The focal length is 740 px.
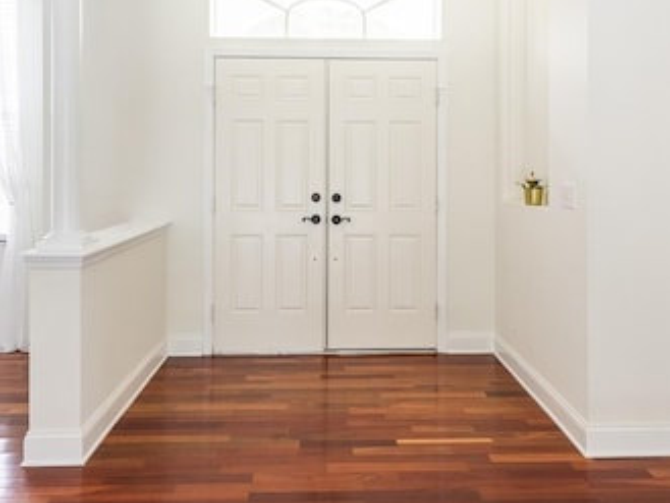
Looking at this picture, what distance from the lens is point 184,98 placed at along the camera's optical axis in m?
5.17

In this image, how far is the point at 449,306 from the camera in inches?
210

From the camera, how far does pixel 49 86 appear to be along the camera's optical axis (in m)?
3.43

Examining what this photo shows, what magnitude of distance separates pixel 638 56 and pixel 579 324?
49.6 inches

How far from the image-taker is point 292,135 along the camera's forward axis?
17.2 ft

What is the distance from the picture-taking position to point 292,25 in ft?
17.2

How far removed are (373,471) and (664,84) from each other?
213 cm

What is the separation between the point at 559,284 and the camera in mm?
3760

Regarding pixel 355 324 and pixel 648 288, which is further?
pixel 355 324

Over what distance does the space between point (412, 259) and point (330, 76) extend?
4.68 ft

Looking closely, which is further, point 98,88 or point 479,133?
point 479,133

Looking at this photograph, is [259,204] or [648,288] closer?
[648,288]

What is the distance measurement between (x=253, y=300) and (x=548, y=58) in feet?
8.59

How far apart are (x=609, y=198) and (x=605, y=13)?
836mm

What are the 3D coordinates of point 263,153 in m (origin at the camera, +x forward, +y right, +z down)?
(5.25, -0.50, -0.70)

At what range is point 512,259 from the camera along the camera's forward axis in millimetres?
4804

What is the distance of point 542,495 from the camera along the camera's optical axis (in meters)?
2.96

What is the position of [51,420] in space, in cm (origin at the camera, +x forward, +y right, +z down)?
(340, -123, 73)

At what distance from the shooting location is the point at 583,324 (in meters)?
3.40

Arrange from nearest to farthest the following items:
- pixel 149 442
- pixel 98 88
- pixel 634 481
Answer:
1. pixel 634 481
2. pixel 149 442
3. pixel 98 88

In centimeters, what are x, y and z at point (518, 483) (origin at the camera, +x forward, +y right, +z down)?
(308, 75, 94)

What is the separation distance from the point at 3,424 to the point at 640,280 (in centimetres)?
318

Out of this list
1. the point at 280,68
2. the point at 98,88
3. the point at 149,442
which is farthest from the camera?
the point at 280,68
